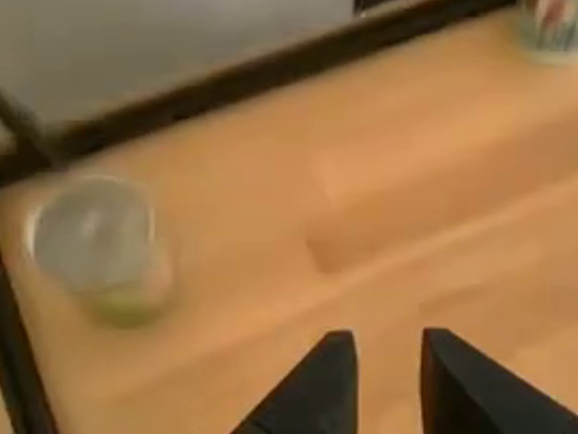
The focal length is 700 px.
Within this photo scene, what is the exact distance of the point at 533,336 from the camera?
45.7 centimetres

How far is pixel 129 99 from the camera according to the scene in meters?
0.498

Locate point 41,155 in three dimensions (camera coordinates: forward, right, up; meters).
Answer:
(0.481, -0.168, 0.041)

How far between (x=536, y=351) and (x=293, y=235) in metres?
0.180

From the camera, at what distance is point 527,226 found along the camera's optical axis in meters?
0.484

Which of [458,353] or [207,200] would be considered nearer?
[458,353]

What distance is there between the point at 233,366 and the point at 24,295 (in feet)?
0.476

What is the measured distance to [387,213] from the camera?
0.486 metres

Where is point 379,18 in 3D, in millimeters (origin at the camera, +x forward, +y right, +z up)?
(524, 68, 149)

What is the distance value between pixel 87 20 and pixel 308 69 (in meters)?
1.174

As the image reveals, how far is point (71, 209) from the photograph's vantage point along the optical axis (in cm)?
37.7

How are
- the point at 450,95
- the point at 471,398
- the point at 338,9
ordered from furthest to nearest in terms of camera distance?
the point at 338,9 → the point at 450,95 → the point at 471,398

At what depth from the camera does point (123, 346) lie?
45.1 cm

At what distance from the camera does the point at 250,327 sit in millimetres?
457

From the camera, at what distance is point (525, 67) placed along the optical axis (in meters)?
0.530

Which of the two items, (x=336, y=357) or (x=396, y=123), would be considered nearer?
(x=336, y=357)

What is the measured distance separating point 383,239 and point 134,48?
3.893 feet

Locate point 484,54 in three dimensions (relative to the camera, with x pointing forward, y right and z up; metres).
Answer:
(0.532, 0.151, 0.124)

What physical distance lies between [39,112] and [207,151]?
1.084 m

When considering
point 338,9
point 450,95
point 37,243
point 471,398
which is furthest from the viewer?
point 338,9

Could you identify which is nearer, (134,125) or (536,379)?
(536,379)

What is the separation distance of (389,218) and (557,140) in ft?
0.467

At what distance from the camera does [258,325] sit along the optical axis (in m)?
0.458
